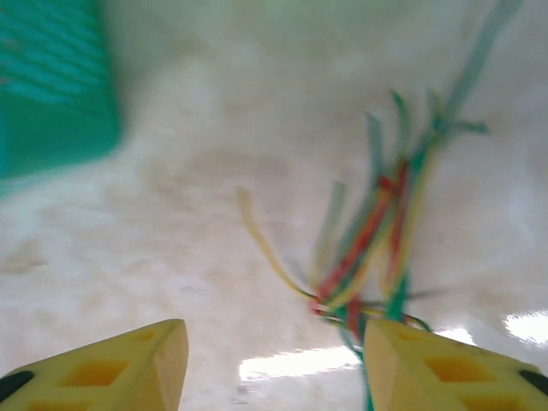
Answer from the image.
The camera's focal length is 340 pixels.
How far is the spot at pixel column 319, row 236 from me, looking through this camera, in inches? 7.3
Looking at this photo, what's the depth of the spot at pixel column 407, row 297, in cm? 17.3
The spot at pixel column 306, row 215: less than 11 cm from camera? No.
